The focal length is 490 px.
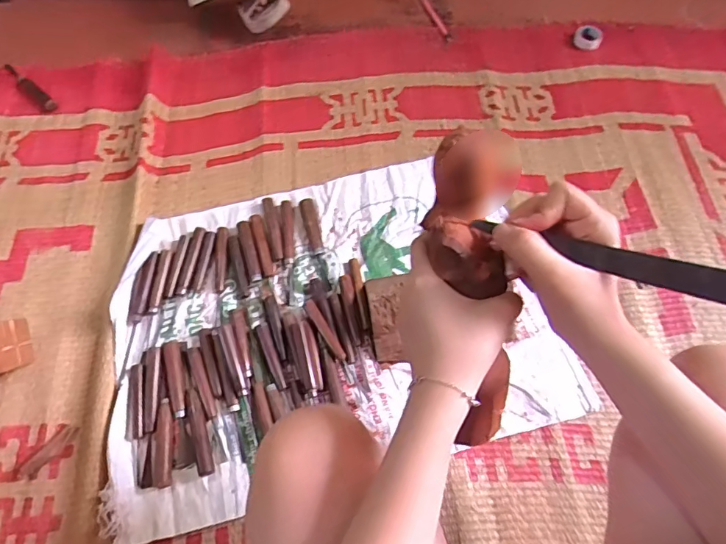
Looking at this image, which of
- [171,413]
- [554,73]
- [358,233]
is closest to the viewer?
[171,413]

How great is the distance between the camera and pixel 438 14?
987mm

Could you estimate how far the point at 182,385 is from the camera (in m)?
0.707

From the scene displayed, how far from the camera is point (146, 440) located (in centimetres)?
68.2

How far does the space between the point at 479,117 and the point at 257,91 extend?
42.2cm

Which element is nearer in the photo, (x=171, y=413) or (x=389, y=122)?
(x=171, y=413)

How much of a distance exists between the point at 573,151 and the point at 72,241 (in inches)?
34.04

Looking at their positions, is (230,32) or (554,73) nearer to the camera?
(554,73)

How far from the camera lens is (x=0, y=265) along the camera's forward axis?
2.646 feet

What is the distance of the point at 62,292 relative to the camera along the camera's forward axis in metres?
0.786

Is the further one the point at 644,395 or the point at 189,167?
the point at 189,167

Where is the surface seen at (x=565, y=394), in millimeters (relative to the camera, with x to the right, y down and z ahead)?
(283, 171, 685)

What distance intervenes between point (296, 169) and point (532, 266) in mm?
626

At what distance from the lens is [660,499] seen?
0.380 metres

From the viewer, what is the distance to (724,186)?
0.813 m

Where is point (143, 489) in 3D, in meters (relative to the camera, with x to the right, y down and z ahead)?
(-0.295, 0.293, 0.657)

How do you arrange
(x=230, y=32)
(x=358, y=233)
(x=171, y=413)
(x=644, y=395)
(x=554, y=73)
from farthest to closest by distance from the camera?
(x=230, y=32)
(x=554, y=73)
(x=358, y=233)
(x=171, y=413)
(x=644, y=395)

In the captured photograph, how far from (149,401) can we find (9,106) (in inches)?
26.99

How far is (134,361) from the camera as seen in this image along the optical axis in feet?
2.390

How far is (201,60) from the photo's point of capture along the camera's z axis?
971 mm

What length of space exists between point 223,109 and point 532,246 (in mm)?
778

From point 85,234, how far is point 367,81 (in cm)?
57.3

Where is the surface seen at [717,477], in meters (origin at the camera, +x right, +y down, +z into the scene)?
(0.226, 0.131, 0.312)
